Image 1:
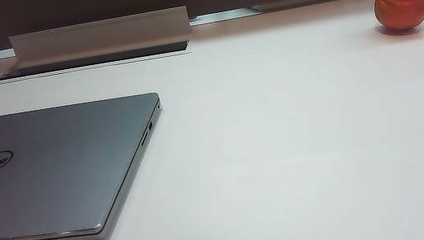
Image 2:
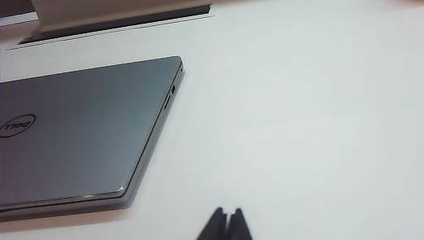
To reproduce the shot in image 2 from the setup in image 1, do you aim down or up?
down
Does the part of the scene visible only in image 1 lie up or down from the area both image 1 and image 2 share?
up
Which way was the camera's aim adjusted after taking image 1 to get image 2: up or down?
down
